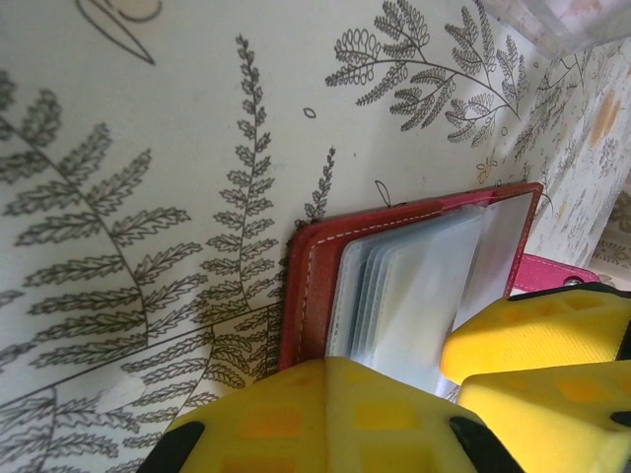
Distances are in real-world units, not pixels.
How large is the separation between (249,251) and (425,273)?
0.057 meters

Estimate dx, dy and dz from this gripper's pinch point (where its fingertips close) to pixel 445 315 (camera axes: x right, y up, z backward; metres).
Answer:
(0.041, 0.008, -0.037)

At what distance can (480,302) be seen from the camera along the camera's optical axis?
17.5cm

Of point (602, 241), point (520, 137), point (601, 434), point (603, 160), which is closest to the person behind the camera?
point (601, 434)

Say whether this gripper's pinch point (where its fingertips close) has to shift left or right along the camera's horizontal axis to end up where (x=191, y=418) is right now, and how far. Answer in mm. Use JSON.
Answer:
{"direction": "left", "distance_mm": 24}

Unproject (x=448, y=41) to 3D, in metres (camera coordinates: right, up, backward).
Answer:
(0.032, 0.048, -0.094)

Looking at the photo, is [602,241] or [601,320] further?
[602,241]

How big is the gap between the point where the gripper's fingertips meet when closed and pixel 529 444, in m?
0.054

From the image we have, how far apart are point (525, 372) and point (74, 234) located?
0.112m

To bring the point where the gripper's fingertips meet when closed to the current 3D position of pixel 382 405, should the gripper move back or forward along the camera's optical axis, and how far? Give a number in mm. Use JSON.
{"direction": "back", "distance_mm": 25}

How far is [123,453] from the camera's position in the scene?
66 mm

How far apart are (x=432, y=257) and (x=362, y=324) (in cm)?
3.0

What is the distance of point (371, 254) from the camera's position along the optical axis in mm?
91

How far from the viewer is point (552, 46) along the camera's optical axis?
5.48 inches

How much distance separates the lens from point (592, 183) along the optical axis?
0.336 meters

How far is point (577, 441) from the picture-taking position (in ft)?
0.282

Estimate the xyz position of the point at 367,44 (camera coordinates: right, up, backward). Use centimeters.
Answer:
(0.9, 3.7, -7.4)

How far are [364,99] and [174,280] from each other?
0.051 meters

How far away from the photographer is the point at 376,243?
9.2 cm

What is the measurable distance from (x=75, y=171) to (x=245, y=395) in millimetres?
49

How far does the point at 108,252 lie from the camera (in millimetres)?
52

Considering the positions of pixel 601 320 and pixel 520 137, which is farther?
pixel 520 137

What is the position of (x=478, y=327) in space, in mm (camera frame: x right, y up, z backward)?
(56, -32, -134)

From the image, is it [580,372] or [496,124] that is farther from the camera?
[496,124]

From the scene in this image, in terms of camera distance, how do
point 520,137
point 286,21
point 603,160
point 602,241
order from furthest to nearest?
point 602,241 > point 603,160 > point 520,137 > point 286,21

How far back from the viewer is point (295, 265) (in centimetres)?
7.9

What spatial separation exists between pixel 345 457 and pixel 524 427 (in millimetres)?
66
